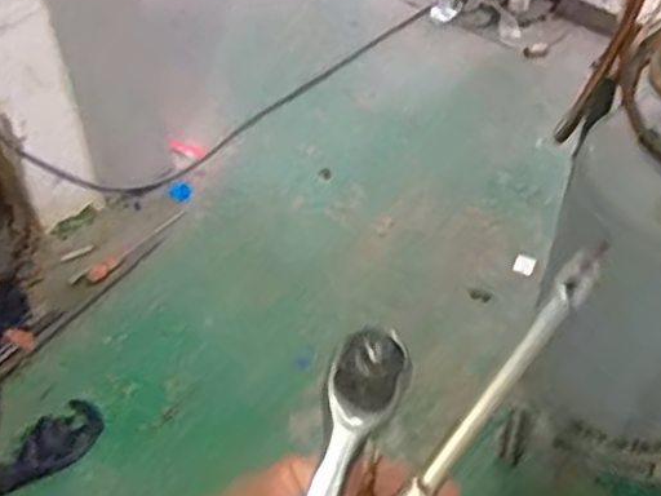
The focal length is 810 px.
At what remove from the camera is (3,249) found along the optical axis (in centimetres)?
203.5

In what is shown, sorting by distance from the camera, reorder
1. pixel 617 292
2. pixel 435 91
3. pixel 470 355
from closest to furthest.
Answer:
pixel 617 292, pixel 470 355, pixel 435 91

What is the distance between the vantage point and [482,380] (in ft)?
5.670

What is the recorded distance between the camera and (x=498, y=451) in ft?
5.440

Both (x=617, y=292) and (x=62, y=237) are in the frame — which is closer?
(x=617, y=292)

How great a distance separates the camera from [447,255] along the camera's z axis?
2.077 metres

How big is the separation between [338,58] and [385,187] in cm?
67.5

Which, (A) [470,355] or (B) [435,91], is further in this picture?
(B) [435,91]

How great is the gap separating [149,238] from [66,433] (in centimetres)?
57.8

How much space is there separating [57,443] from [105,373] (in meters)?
0.179

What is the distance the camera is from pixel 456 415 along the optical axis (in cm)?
170.0

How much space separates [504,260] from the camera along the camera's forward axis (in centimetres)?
210.9

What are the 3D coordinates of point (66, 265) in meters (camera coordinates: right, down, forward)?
(-0.675, 0.045, 2.052)

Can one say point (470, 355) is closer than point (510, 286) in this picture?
Yes

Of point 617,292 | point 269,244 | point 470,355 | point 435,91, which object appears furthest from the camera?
point 435,91

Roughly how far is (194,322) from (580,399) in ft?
2.844

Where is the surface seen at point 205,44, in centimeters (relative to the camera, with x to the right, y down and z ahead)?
(-42.1, -68.5, 271.7)

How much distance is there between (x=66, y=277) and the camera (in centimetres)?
203.1

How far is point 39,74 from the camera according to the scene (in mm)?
1817

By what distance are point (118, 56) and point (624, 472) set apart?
55.87 inches

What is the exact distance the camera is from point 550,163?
2.094m

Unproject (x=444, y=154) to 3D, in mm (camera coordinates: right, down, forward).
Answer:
(326, -268, 2333)

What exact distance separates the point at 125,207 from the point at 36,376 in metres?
0.540
